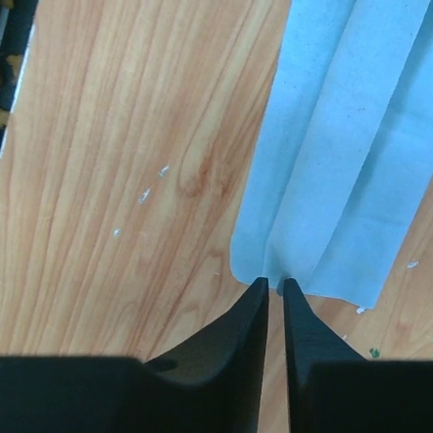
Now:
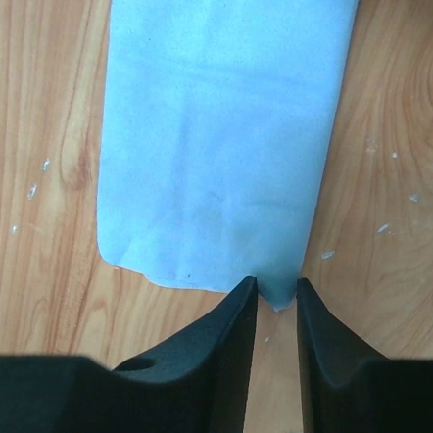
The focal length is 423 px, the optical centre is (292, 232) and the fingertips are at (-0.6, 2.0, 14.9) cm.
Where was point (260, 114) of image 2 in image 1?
[384, 142]
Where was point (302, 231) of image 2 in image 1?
[394, 244]
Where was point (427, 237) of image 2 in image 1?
out of view
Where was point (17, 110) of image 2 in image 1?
[144, 113]
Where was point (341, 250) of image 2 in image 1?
[424, 261]
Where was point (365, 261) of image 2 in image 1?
out of view
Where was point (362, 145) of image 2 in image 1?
out of view
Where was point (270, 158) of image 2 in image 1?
[383, 180]
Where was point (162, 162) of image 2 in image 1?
[295, 178]
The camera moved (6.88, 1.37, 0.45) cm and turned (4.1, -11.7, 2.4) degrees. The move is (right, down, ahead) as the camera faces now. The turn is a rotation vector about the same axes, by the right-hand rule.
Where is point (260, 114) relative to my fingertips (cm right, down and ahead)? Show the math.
Match in image 1: (384, 142)
Lens distortion: small
With the camera's turn undone = (384, 142) rotated by (-4.1, 11.7, -2.4) degrees = (475, 162)
Disparity in x = 475 - 260 = 215 px
Pixels from centre = 475 - 292 = 183 px
Depth = (focal length * move right - pixels from centre * move ahead) / disparity = (423 * 6.88 - 183 * 0.45) / 215 = (2910.24 - 82.35) / 215 = 2827.89 / 215 = 13.2 cm
Right of the camera = (x - centre x) * depth / focal length = (260 - 292) * 13.2 / 423 = -1.0 cm
Down from the camera = (y - centre y) * depth / focal length = (114 - 232) * 13.2 / 423 = -3.7 cm
From the fingertips = (right, down, depth) - fingertips = (-1.0, -3.7, 13.2) - (-0.6, 2.0, 14.9) = (-0.4, -5.7, -1.7) cm
Between the fingers? no
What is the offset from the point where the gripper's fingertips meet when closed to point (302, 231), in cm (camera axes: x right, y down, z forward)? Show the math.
Match in image 1: (394, 244)
Lens distortion: small
With the camera's turn undone = (394, 244) rotated by (-4.1, 11.7, -2.4) degrees = (493, 270)
Disparity in x = 493 - 302 = 191 px
Pixels from centre = 493 - 292 = 201 px
Depth = (focal length * move right - pixels from centre * move ahead) / disparity = (423 * 6.88 - 201 * 0.45) / 191 = (2910.24 - 90.45) / 191 = 2819.79 / 191 = 14.8 cm
Right of the camera = (x - centre x) * depth / focal length = (302 - 292) * 14.8 / 423 = 0.3 cm
Down from the camera = (y - centre y) * depth / focal length = (231 - 232) * 14.8 / 423 = 0.0 cm
From the fingertips = (right, down, depth) - fingertips = (0.3, 0.0, 14.8) - (-0.6, 2.0, 14.9) = (0.9, -2.0, -0.1) cm
Between the fingers? maybe
